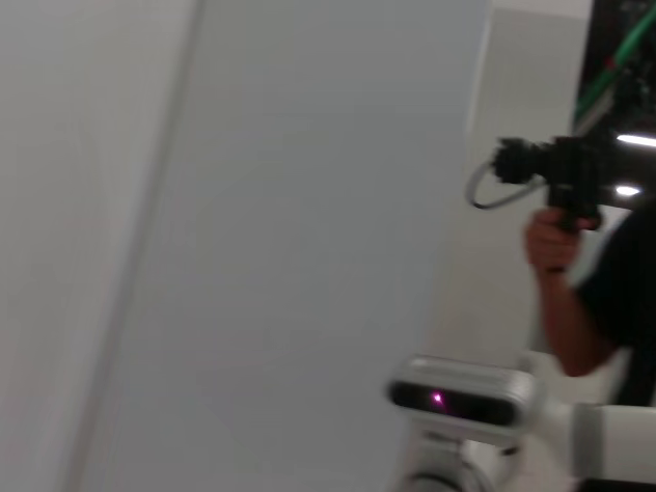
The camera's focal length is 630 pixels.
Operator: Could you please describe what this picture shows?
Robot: A blurry, tilted view shows large pale panels, with someone on the right holding up a dark handheld device and a pale robot-like arm with a camera-like unit at the lower right.
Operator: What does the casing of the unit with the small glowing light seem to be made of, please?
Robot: It seems to be made of metal or plastic.
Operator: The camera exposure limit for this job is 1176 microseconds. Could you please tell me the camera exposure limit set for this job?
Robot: 1176 microseconds
Operator: Camera-to-pale wall near 255,206 range? Roughly is fine.
Robot: Roughly 75 cm
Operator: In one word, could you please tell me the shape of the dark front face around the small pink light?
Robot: Oval
